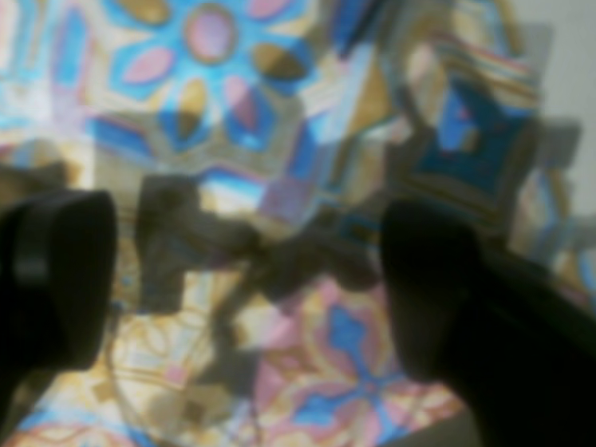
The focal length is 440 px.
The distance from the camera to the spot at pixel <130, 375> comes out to 14.2 cm.
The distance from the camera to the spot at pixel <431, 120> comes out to 14.4 cm.
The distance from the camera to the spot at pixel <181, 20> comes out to 12.7 cm.
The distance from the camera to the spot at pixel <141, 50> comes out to 12.7 cm.
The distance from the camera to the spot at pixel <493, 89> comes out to 14.6 cm.
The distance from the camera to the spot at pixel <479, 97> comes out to 14.5 cm.
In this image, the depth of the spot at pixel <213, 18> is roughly 12.9 cm.
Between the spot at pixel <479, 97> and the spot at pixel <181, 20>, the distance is 9.4 cm.
